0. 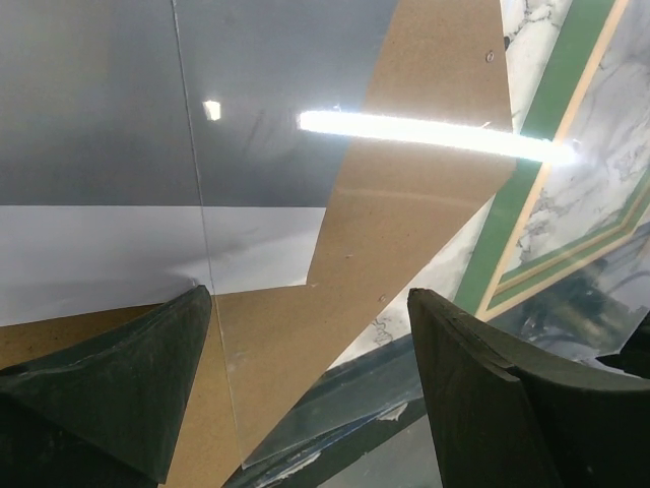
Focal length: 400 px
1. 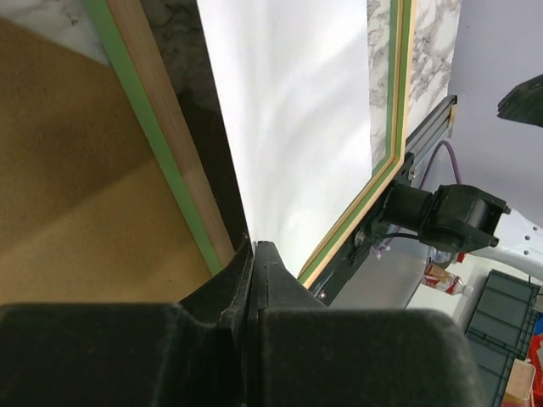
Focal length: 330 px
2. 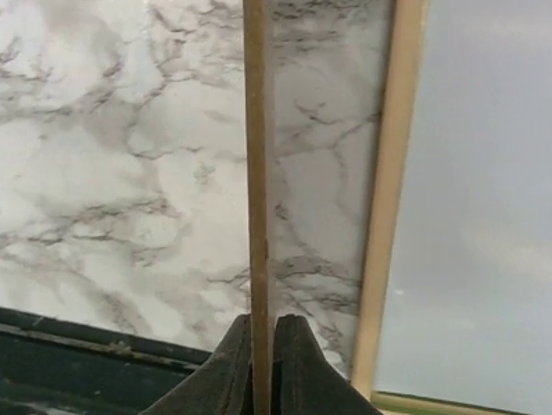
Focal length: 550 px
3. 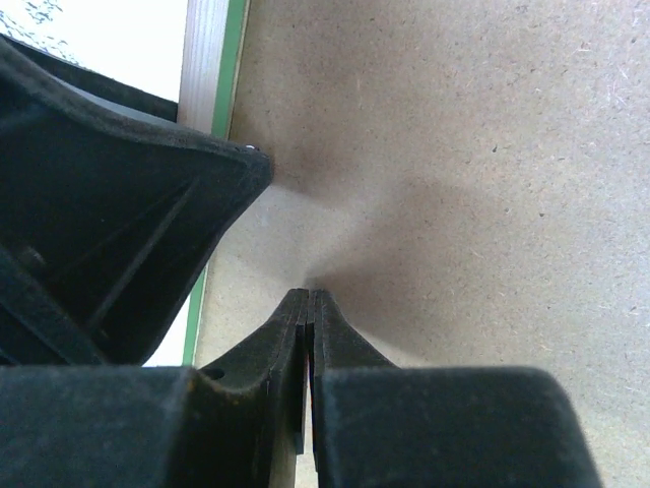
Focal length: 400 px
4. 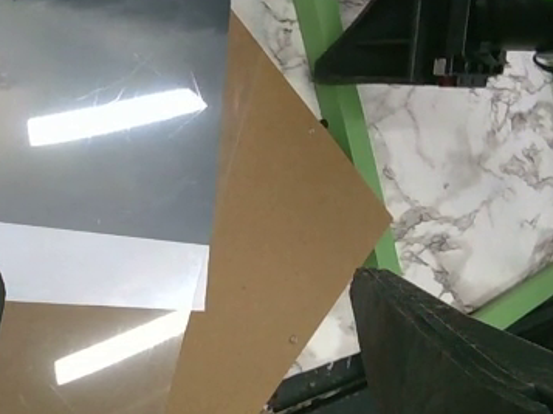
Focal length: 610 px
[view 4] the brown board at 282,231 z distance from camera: 395mm.
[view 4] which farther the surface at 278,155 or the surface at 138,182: The surface at 278,155.
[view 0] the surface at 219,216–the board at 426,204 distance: 114mm.
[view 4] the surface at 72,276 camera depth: 305mm.
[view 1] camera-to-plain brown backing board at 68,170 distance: 155mm.
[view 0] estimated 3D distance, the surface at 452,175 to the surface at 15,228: 184mm.
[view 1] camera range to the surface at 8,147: 135mm.
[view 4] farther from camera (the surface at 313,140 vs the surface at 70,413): The surface at 313,140.
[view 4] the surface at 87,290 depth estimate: 310mm.
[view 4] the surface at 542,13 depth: 327mm.
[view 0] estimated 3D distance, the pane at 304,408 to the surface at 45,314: 175mm.
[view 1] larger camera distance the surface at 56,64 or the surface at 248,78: The surface at 248,78.
